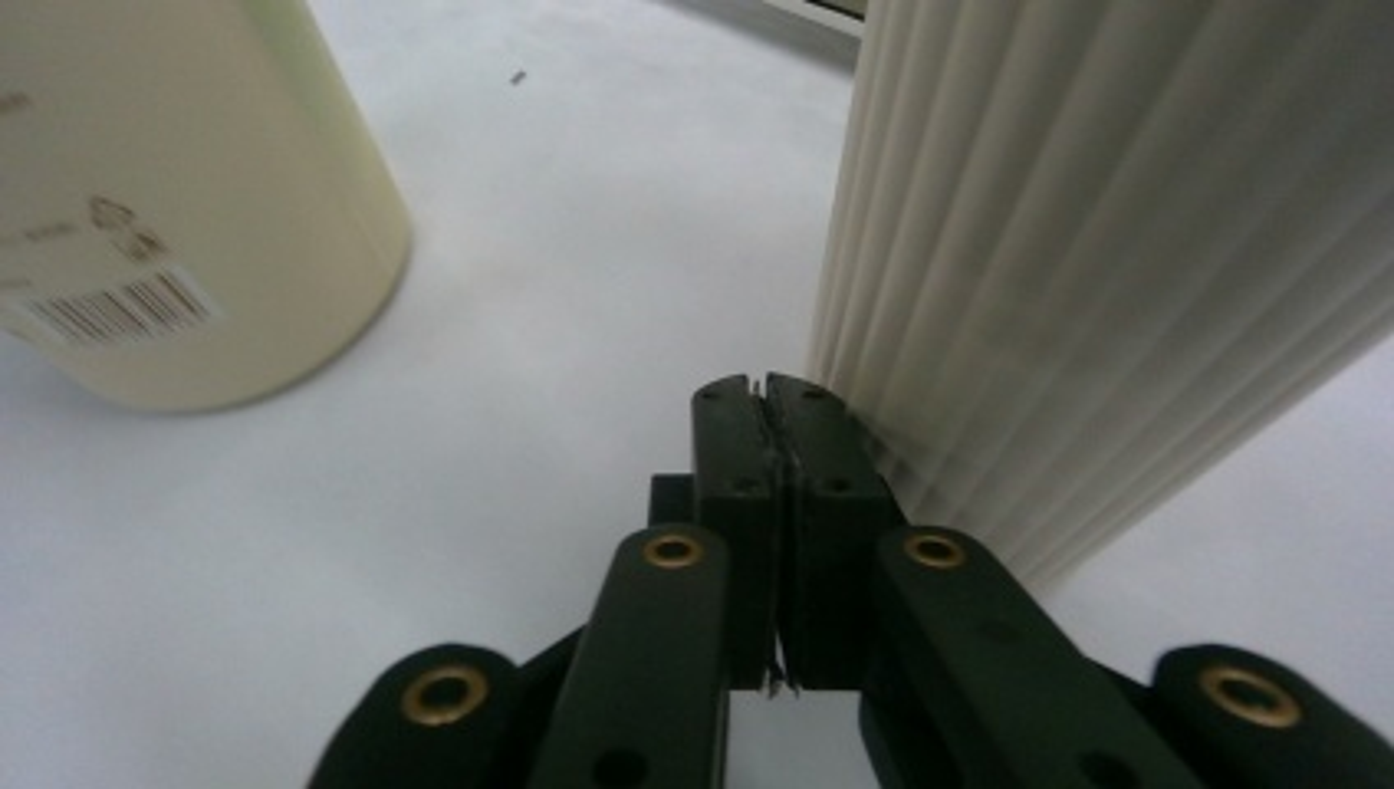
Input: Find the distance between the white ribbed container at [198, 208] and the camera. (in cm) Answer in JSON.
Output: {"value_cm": 11.3}
